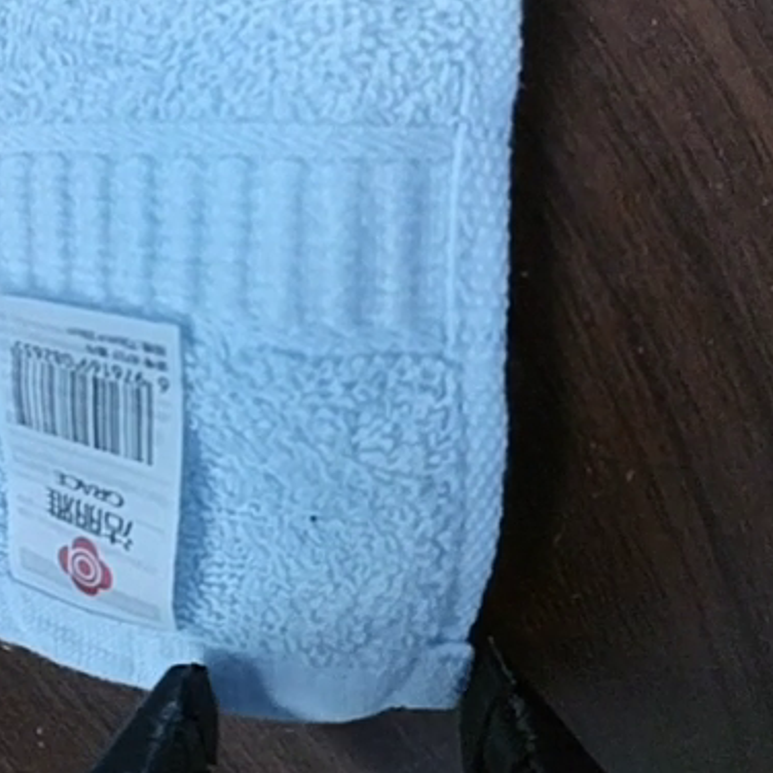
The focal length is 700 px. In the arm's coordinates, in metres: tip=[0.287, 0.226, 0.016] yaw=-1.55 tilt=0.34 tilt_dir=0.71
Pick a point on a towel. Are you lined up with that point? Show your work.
Towel: pixel (183, 83)
Spot straight below the gripper: (340, 697)
Offset right in the picture ~ -0.015 m
Offset up in the picture ~ 0.084 m
Picture right, in the arm's axes = (cos(yaw), sin(yaw)) = (cos(-1.55), sin(-1.55)) = (0.021, -1.000)
Picture up, in the arm's axes = (-sin(yaw), cos(yaw)) = (1.000, 0.021)
Move = offset right * picture right + offset up * picture up = -0.015 * (0.021, -1.000) + 0.084 * (1.000, 0.021) = (0.084, 0.017) m
Target = tip + move = (0.287, 0.226) + (0.084, 0.017) = (0.371, 0.243) m
Length of the move = sqrt(0.084**2 + 0.017**2) = 0.086 m
Lined up (within 0.02 m)? 0.086 >= 0.02, so no
